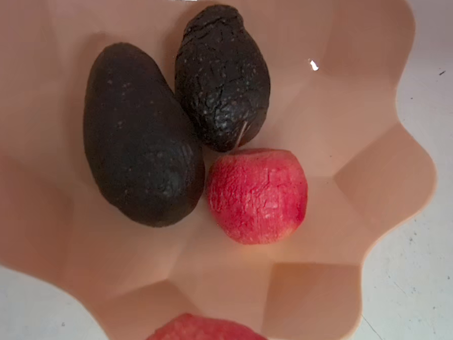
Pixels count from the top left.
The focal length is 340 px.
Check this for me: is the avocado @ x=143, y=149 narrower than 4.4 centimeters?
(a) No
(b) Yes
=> a
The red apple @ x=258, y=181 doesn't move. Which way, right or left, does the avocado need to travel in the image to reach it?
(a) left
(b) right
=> b
